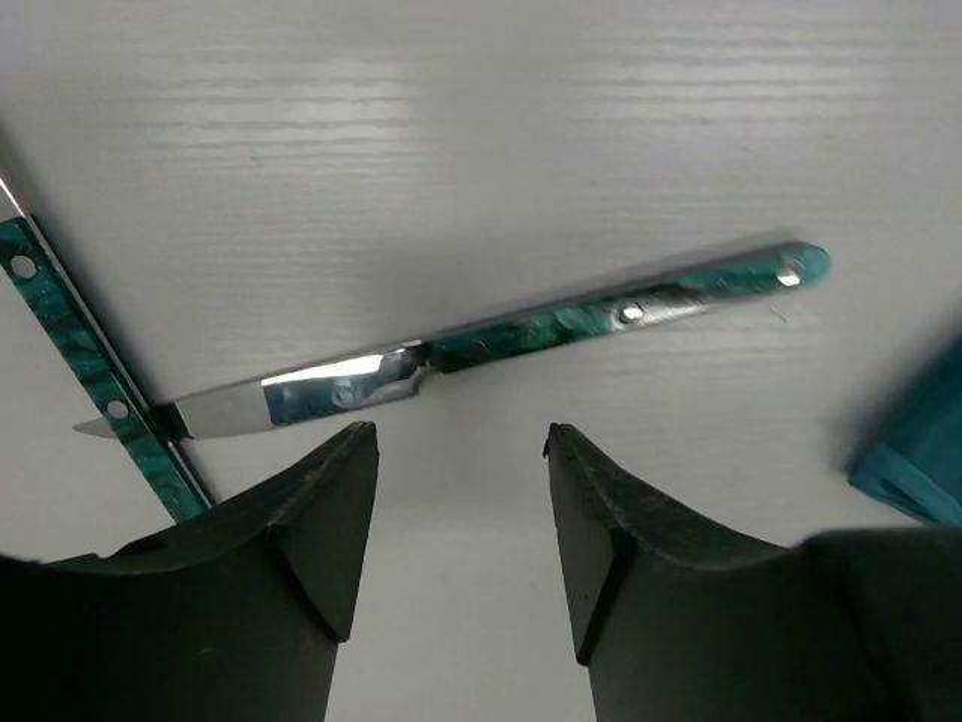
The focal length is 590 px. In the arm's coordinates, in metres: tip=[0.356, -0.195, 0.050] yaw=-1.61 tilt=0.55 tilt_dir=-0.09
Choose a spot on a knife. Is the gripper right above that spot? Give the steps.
Knife: at (341, 384)
Where the gripper would land: (463, 379)
Error right in the image ≈ -0.038 m
Error up in the image ≈ 0.000 m
Image right, in the arm's axes = (cos(yaw), sin(yaw)) = (cos(-1.61), sin(-1.61)) = (-0.039, -0.999)
Image up, in the arm's axes = (-sin(yaw), cos(yaw)) = (0.999, -0.039)
Move = error right × image right + error up × image up = -0.038 × (-0.039, -0.999) + 0.000 × (0.999, -0.039) = (0.001, 0.038) m
New position = tip + move = (0.356, -0.195) + (0.001, 0.038) = (0.357, -0.157) m
Distance to move = √(0.001² + 0.038²) = 0.038 m
Lined up (within 0.02 m)? 0.038 ≥ 0.02, so no
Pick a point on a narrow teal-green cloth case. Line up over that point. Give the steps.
Narrow teal-green cloth case: at (910, 470)
Where the gripper would land: (463, 379)
Error right in the image ≈ 0.135 m
Error up in the image ≈ -0.025 m
Image right, in the arm's axes = (cos(yaw), sin(yaw)) = (cos(-1.61), sin(-1.61)) = (-0.039, -0.999)
Image up, in the arm's axes = (-sin(yaw), cos(yaw)) = (0.999, -0.039)
Move = error right × image right + error up × image up = 0.135 × (-0.039, -0.999) + (-0.025) × (0.999, -0.039) = (-0.030, -0.134) m
New position = tip + move = (0.356, -0.195) + (-0.030, -0.134) = (0.326, -0.329) m
Distance to move = √((-0.030)² + (-0.134)²) = 0.137 m
Lined up before moving (within 0.02 m)? 0.137 ≥ 0.02, so no
